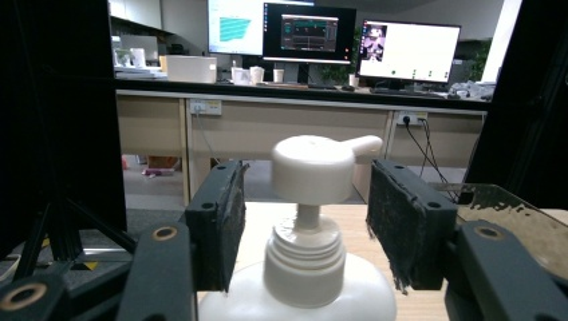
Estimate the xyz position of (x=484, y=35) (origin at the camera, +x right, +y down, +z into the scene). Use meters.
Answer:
(3.183, -1.969, 4.533)

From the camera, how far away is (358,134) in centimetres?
174.2

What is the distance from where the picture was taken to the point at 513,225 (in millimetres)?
487

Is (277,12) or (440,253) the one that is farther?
(277,12)

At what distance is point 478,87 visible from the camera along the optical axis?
5.956 ft

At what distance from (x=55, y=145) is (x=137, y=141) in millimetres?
596

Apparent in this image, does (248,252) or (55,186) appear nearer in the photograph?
(248,252)

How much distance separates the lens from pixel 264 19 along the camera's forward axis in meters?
1.854

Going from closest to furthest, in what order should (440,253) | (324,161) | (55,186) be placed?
(440,253), (324,161), (55,186)

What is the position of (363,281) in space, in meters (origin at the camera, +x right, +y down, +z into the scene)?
(0.039, 0.059, 0.139)

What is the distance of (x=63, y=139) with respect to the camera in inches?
45.73

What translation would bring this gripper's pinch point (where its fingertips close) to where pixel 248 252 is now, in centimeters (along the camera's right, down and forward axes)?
(-6.1, 13.1, 31.8)

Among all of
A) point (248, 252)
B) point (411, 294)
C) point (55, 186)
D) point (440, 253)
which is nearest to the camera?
point (440, 253)

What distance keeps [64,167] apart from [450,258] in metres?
1.452

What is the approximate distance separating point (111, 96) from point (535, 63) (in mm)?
1719

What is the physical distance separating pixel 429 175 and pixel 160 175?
6.278 ft

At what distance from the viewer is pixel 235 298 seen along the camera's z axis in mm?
123

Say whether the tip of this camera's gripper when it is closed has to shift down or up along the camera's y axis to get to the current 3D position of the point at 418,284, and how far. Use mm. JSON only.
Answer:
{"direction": "down", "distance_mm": 26}

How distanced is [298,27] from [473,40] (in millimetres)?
4213

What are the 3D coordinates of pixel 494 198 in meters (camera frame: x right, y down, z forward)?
(0.384, 0.070, 0.520)

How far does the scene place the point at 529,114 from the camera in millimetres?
1236

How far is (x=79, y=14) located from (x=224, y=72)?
940 millimetres

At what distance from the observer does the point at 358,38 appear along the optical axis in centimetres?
195.5

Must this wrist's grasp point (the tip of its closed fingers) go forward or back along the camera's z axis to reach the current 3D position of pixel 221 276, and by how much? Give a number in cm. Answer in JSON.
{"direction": "back", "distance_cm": 3.6}

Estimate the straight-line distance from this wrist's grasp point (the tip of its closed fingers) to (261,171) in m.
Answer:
2.423

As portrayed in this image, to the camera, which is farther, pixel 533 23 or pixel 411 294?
pixel 533 23

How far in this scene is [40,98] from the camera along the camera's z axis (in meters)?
1.031
